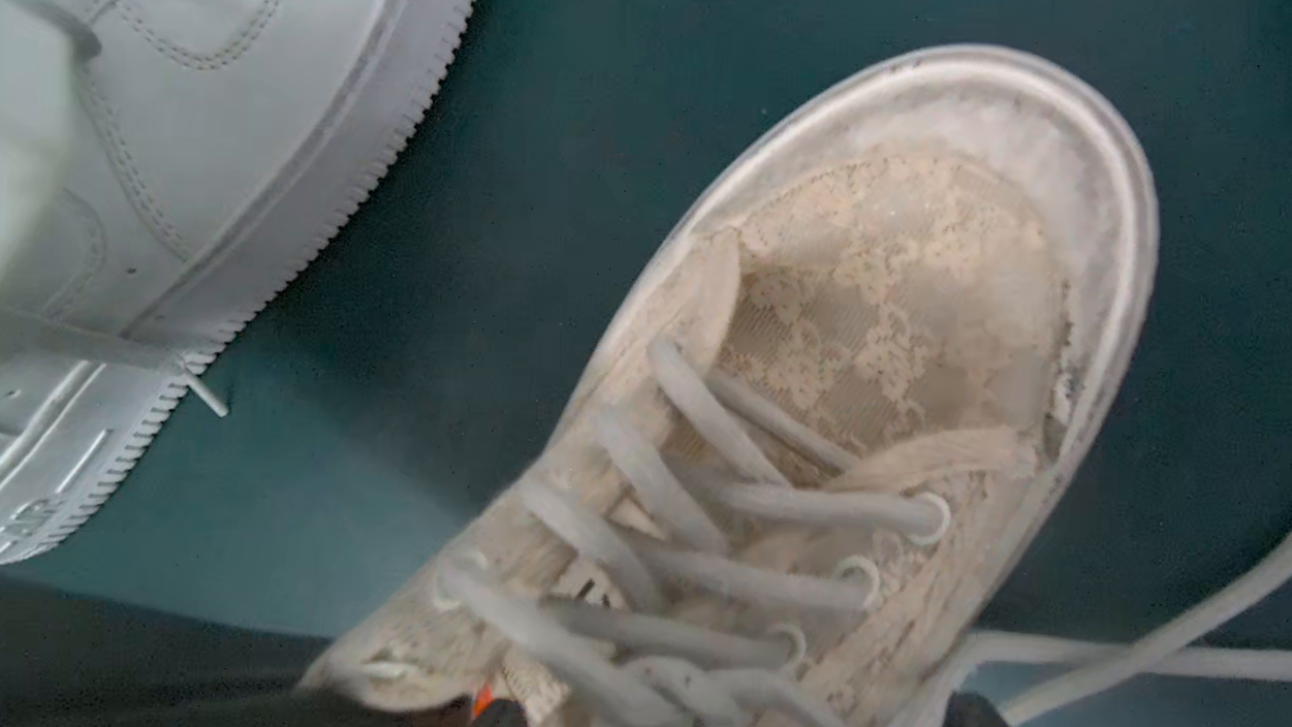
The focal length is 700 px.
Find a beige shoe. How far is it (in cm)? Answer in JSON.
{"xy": [869, 397], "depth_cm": 14.2}
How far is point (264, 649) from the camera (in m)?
0.105
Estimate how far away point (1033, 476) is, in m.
0.119
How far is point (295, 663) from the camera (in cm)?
10.8
